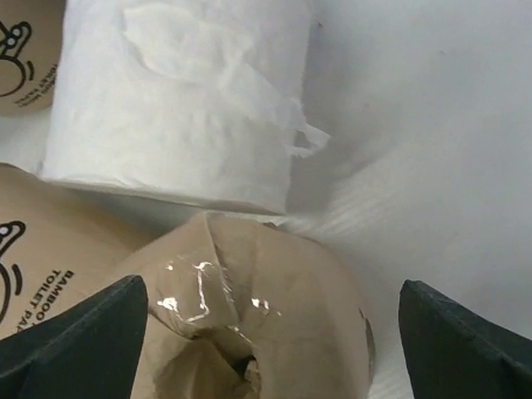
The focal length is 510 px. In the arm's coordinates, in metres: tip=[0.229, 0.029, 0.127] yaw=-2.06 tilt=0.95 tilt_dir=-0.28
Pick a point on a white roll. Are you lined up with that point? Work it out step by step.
White roll: pixel (179, 124)
Going straight down, the gripper lands at: (284, 282)
Error right in the picture: about -0.043 m
Error up in the picture: about 0.057 m
Picture right, in the arm's axes = (cos(yaw), sin(yaw)) = (cos(-2.06), sin(-2.06)) = (-0.470, -0.883)
Picture up, in the arm's axes = (-sin(yaw), cos(yaw)) = (0.883, -0.470)
Move = error right * picture right + error up * picture up = -0.043 * (-0.470, -0.883) + 0.057 * (0.883, -0.470) = (0.071, 0.011) m
Goal = tip + move = (0.229, 0.029) + (0.071, 0.011) = (0.300, 0.040) m
Length of the move = sqrt(0.071^2 + 0.011^2) = 0.072 m
Lined up (within 0.02 m)? 0.072 >= 0.02, so no
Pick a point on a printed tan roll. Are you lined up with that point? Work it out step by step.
Printed tan roll: pixel (0, 250)
Going straight down, the gripper lands at: (284, 282)
Error right in the picture: about -0.132 m
Error up in the picture: about 0.009 m
Picture right, in the arm's axes = (cos(yaw), sin(yaw)) = (cos(-2.06), sin(-2.06)) = (-0.470, -0.883)
Picture up, in the arm's axes = (-sin(yaw), cos(yaw)) = (0.883, -0.470)
Move = error right * picture right + error up * picture up = -0.132 * (-0.470, -0.883) + 0.009 * (0.883, -0.470) = (0.070, 0.112) m
Goal = tip + move = (0.229, 0.029) + (0.070, 0.112) = (0.299, 0.141) m
Length of the move = sqrt(0.070^2 + 0.112^2) = 0.132 m
Lined up (within 0.02 m)? 0.132 >= 0.02, so no
